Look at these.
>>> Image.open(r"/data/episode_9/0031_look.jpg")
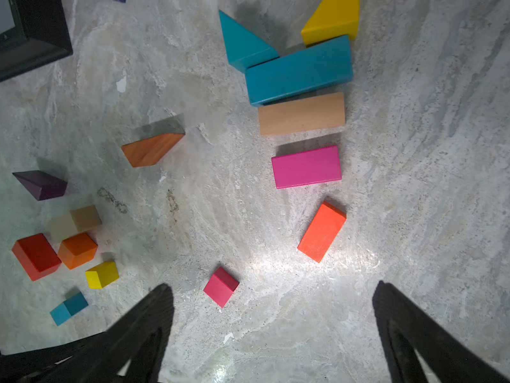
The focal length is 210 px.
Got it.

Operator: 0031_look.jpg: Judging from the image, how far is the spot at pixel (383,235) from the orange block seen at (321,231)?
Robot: 5.5 cm
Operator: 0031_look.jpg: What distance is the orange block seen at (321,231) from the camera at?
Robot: 19.7 cm
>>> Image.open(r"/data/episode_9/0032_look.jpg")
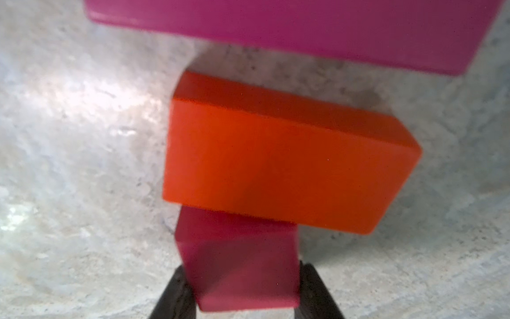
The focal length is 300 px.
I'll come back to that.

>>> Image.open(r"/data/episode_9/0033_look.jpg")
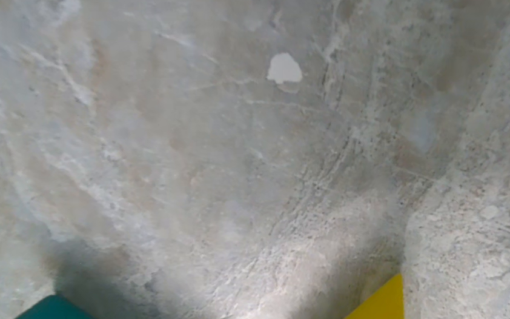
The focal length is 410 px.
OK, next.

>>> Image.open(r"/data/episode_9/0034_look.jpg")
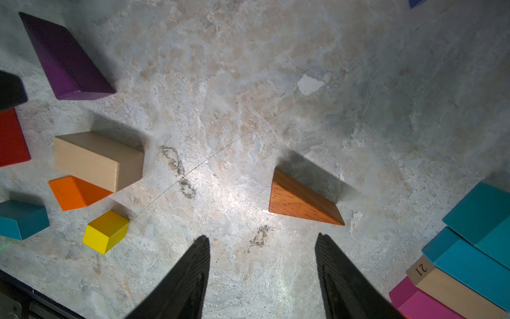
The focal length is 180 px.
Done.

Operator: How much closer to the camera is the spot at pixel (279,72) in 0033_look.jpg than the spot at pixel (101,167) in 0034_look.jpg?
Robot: 4.2 cm
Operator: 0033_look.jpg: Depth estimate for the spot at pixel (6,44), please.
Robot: 12.4 cm
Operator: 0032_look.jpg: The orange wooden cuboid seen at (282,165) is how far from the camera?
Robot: 6.5 cm
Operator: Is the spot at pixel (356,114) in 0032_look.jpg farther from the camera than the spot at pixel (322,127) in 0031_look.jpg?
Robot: No
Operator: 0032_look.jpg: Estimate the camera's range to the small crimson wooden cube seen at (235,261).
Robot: 8.1 cm
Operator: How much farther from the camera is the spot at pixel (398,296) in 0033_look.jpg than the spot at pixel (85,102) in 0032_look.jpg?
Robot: 3.2 cm
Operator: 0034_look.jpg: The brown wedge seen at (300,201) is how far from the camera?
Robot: 13.8 cm
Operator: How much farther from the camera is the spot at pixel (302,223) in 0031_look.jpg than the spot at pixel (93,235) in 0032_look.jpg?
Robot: 12.0 cm
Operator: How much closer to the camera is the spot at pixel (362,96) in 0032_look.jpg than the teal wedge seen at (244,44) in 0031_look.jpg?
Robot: 10.7 cm
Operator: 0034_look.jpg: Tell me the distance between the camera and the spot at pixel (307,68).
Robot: 13.9 cm
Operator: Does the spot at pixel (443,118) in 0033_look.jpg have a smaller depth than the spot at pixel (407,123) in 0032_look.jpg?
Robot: No
